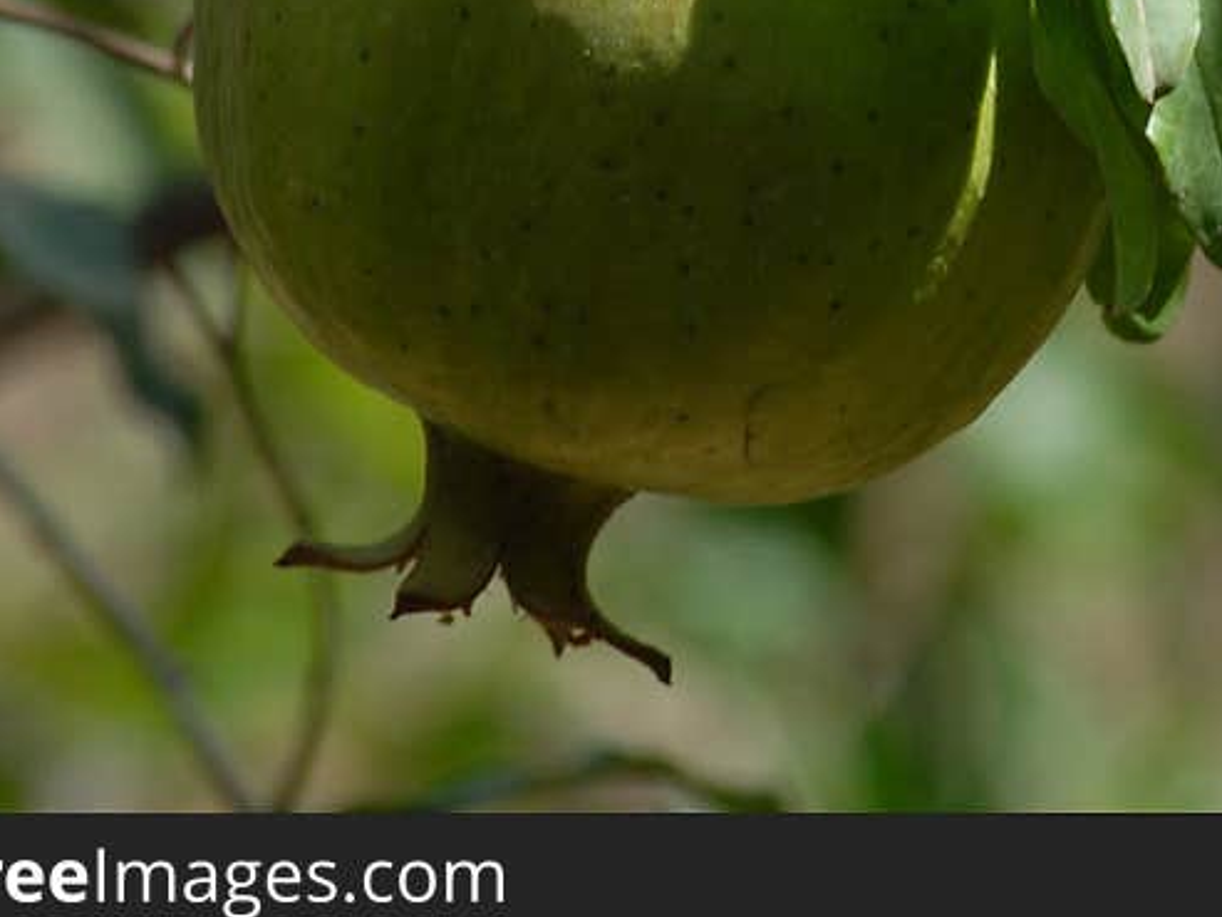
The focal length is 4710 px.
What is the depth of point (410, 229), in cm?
41.8
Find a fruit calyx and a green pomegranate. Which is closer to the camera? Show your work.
Fruit calyx: at (496, 544), depth ≈ 45.5 cm
Green pomegranate: at (633, 90), depth ≈ 41.0 cm
Comparison: 41.0 < 45.5
Closer to the camera: green pomegranate
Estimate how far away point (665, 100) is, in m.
0.410
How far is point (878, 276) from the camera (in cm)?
42.1
